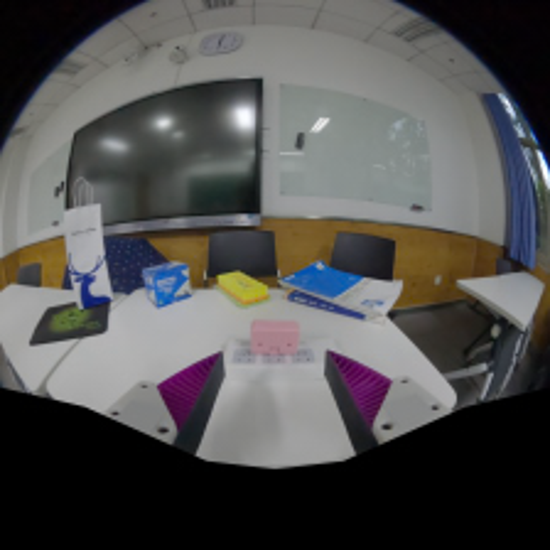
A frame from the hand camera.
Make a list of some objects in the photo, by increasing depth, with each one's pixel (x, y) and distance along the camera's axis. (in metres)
- pink block: [266, 337]; 0.287 m
- white power strip: [310, 357]; 0.302 m
- blue and white box: [168, 283]; 0.498 m
- yellow sponge pack: [244, 288]; 0.536 m
- blue book: [300, 298]; 0.542 m
- blue book: [322, 281]; 0.618 m
- black chair: [126, 259]; 1.082 m
- large black display screen: [195, 151]; 1.224 m
- black chair: [357, 254]; 1.318 m
- black chair: [251, 254]; 1.321 m
- glass whiteboard: [332, 143]; 1.372 m

